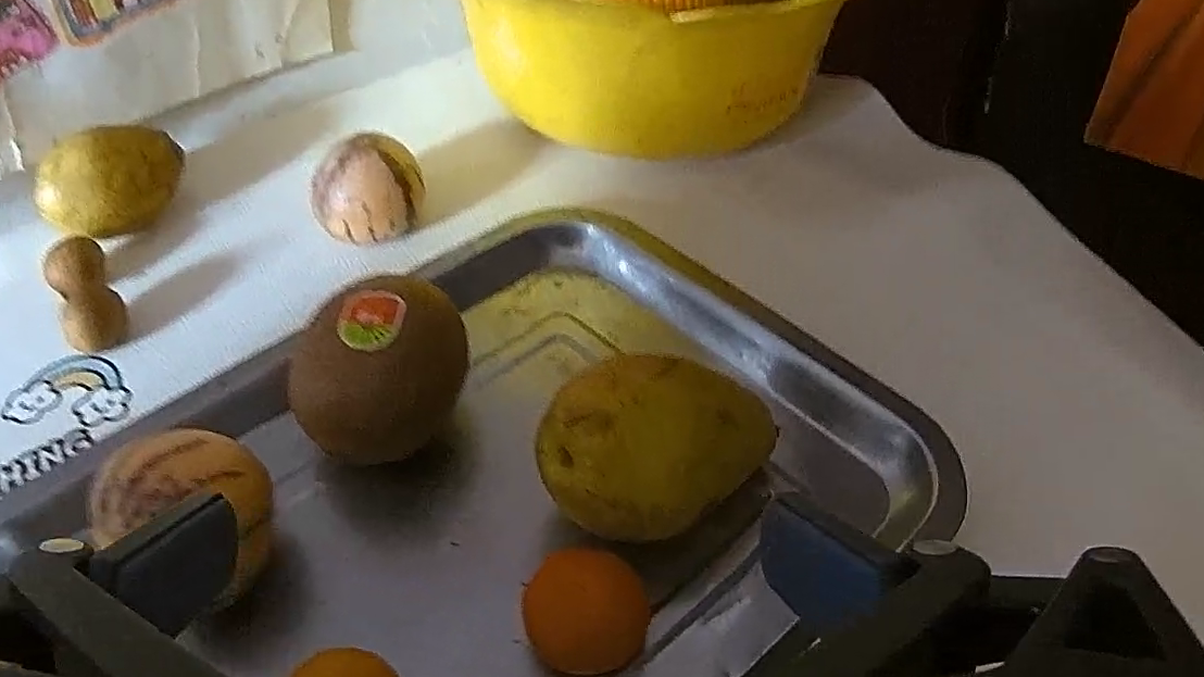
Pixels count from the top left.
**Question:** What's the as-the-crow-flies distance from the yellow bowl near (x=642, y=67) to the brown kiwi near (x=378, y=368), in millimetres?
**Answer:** about 163 mm

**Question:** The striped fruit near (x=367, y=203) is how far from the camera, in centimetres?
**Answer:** about 32.1 cm

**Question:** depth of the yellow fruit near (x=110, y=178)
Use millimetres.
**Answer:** about 327 mm

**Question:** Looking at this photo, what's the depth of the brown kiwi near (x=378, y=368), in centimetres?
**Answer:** about 23.1 cm

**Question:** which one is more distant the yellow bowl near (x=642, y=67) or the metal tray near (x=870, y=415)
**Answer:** the yellow bowl

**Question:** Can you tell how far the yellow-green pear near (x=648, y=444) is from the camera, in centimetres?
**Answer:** about 20.0 cm

